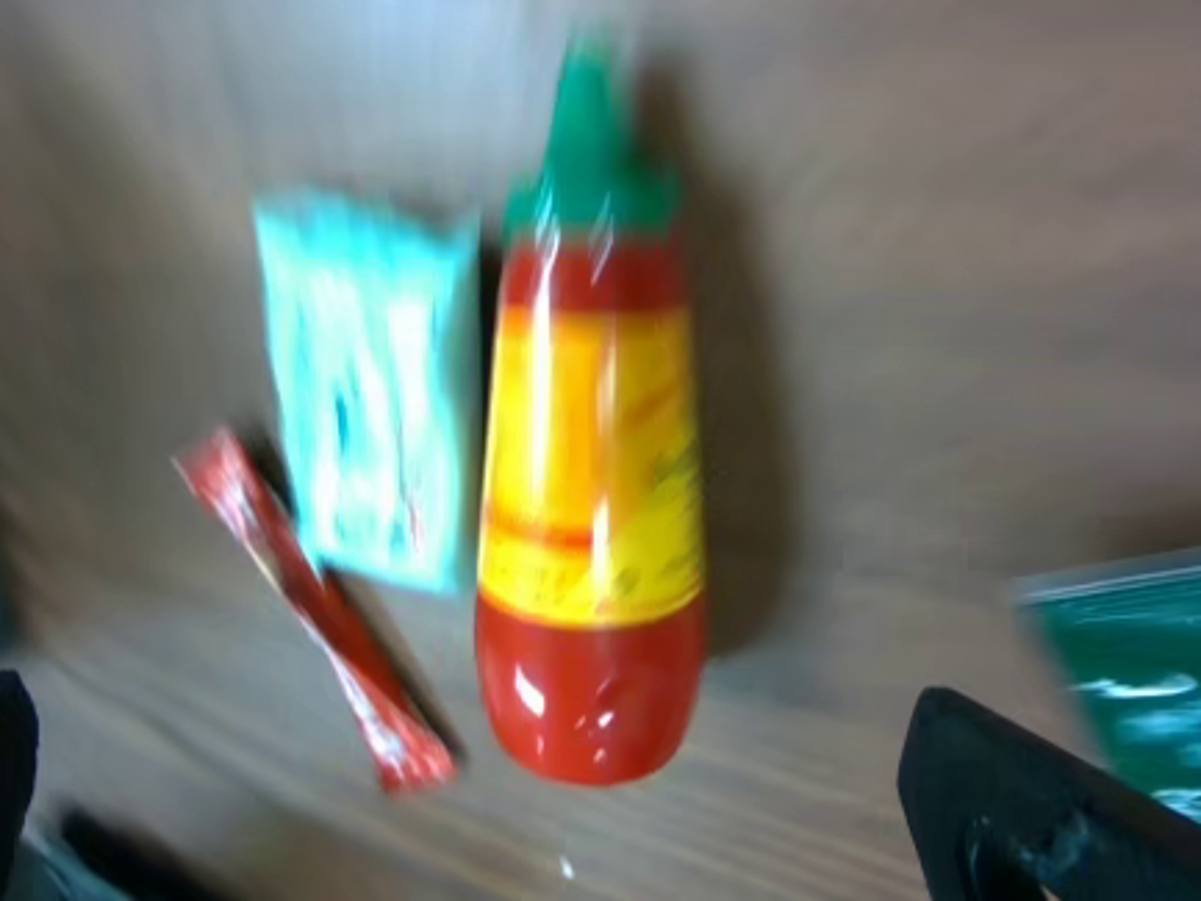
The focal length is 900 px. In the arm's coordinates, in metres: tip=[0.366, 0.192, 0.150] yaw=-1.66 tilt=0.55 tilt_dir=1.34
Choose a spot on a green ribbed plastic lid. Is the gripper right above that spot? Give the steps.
Green ribbed plastic lid: at (603, 195)
Where the gripper would land: (812, 348)
Error right in the picture ≈ -0.045 m
Error up in the picture ≈ 0.038 m
Picture right, in the arm's axes = (cos(yaw), sin(yaw)) = (cos(-1.66), sin(-1.66)) = (-0.089, -0.996)
Picture up, in the arm's axes = (-sin(yaw), cos(yaw)) = (0.996, -0.089)
Move = error right * picture right + error up * picture up = -0.045 * (-0.089, -0.996) + 0.038 * (0.996, -0.089) = (0.042, 0.041) m
New position = tip + move = (0.366, 0.192) + (0.042, 0.041) = (0.408, 0.233) m
Length of the move = sqrt(0.042^2 + 0.041^2) = 0.059 m
Lined up (within 0.02 m)? 0.059 >= 0.02, so no
